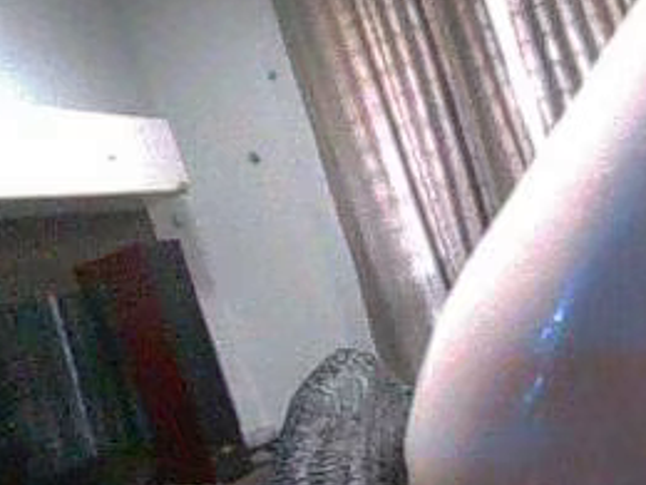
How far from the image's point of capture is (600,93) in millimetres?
70

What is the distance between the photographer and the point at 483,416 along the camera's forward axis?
0.221 feet

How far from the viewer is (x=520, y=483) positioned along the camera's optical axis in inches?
2.61

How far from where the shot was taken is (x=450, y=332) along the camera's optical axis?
0.239 ft

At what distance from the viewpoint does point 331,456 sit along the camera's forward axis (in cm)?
7.2

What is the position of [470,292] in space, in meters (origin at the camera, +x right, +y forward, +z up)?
(0.011, 0.072, -0.004)

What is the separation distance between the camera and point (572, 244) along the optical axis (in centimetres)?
6.6

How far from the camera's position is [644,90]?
0.218 ft

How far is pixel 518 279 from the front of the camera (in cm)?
6.8

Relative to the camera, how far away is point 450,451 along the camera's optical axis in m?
0.069
